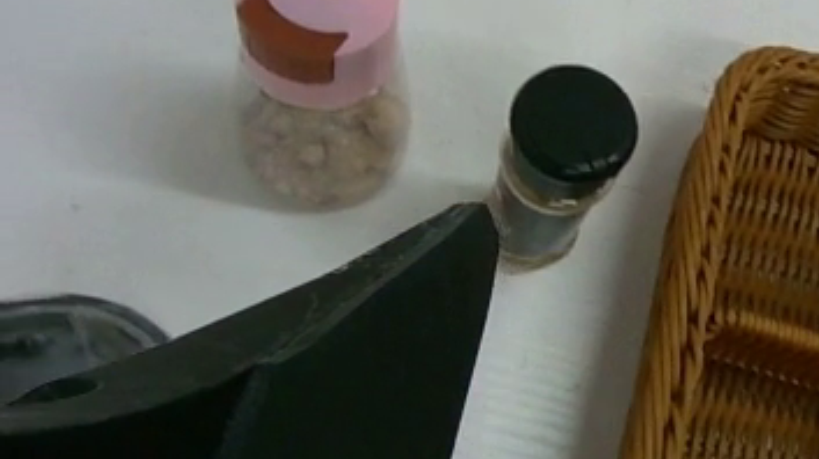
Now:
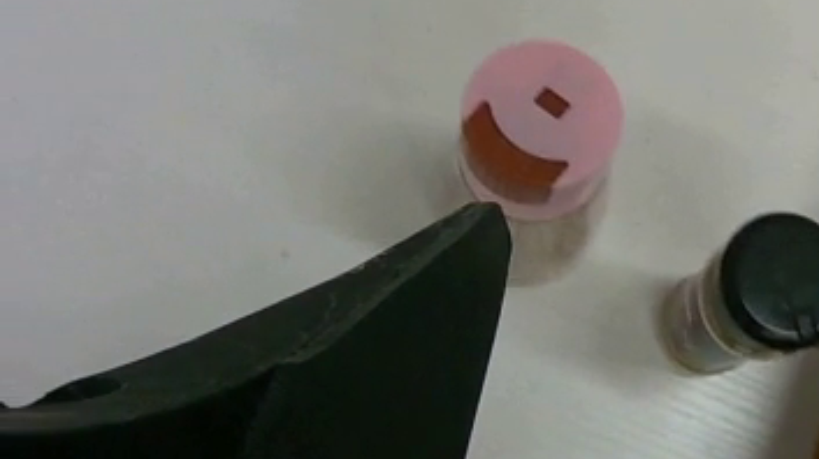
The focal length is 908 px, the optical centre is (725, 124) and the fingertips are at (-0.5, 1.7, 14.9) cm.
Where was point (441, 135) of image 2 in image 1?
[233, 77]
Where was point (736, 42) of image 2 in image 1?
out of view
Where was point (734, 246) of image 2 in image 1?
[522, 98]
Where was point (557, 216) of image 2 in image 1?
[353, 107]
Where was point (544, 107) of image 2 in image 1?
out of view
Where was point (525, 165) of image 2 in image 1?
[304, 40]
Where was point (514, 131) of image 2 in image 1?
[289, 9]
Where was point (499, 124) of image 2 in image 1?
[274, 3]
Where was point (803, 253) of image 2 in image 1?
[589, 98]
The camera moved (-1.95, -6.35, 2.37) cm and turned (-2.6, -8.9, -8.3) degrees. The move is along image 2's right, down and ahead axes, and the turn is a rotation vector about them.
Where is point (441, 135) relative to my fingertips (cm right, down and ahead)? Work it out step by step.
In image 1: (233, 77)
Lens distortion: small
With the camera's turn undone = (233, 77) rotated by (2.6, 8.9, 8.3) degrees = (414, -16)
Shift in y = -16 − 135 = -151 px
Pixels from centre = -16 − 124 = -140 px
Depth = (focal length × move down − pixels from centre × move ahead) / shift = (908 × (-6.35) − (-140) × 2.37) / (-151) = (-5765.8 − (-331.8)) / (-151) = -5434 / (-151) = 36.0 cm
Right of the camera = (x − centre x) × depth / focal length = (441 − 725) × 36.0 / 908 = -11.3 cm
Down from the camera = (y − centre y) × depth / focal length = (135 − 124) × 36.0 / 908 = 0.4 cm
Offset = (right, down, depth) − fingertips = (-11.3, 0.4, 36.0) − (-0.5, 1.7, 14.9) = (-10.8, -1.3, 21.1) cm
Is that point where the fingertips would close? no
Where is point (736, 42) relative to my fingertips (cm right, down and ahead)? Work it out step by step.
In image 1: out of view, so can't triangulate
Estimated depth ≈ 41.0 cm
Right of the camera = (x − centre x) × depth / focal length = (736 − 725) × 41.0 / 908 = 0.5 cm
Down from the camera = (y − centre y) × depth / focal length = (42 − 124) × 41.0 / 908 = -3.7 cm
Offset = (right, down, depth) − fingertips = (0.5, -3.7, 41.0) − (-0.5, 1.7, 14.9) = (1.0, -5.4, 26.1) cm
Is that point where the fingertips would close? no
